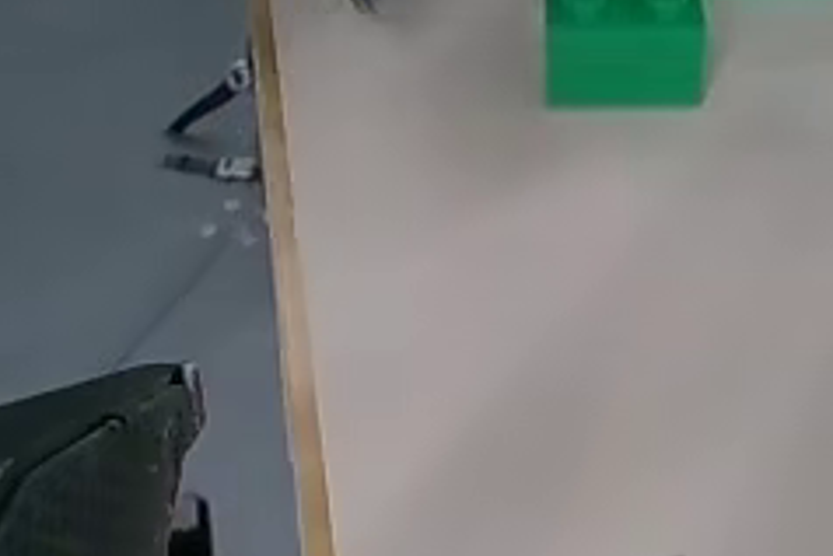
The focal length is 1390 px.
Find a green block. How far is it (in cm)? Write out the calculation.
Pixel: (624, 15)
Endpoints: (544, 22), (705, 22)
Apparent size = 705 - 544 = 161 px
True size ~ 3.1 cm
Depth = focal length * true size / apparent size = 1390 * 3.1 / 161 = 26.8 cm
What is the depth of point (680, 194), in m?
0.27
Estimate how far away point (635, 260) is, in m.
0.25
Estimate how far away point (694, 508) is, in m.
0.21
